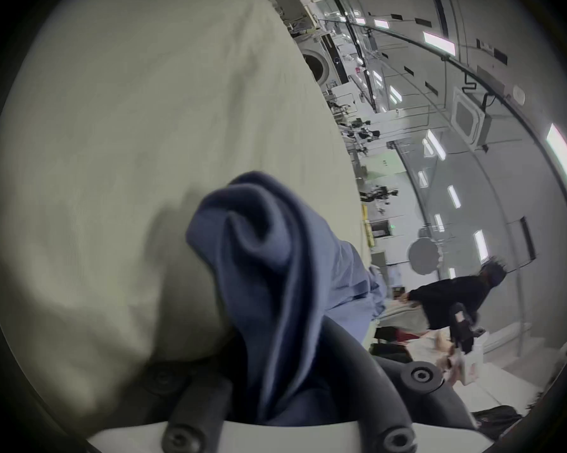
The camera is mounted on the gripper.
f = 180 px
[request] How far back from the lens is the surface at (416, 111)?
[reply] ~4.86 m
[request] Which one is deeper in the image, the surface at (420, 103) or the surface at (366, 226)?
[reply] the surface at (420, 103)
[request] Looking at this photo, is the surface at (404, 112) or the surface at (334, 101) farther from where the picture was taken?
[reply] the surface at (334, 101)
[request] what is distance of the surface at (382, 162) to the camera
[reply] ~5.11 m
